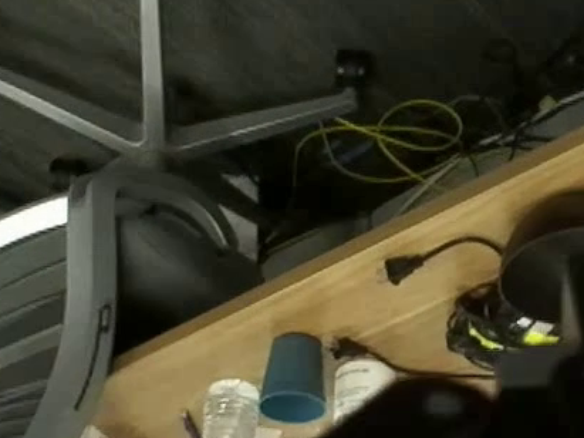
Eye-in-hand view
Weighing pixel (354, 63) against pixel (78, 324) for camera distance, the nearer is pixel (78, 324).
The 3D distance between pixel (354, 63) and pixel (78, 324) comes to 71 cm.
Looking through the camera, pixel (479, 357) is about 113 cm away.
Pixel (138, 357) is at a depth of 130 cm.
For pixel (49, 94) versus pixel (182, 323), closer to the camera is pixel (182, 323).
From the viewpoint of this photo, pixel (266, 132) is 181 cm away.
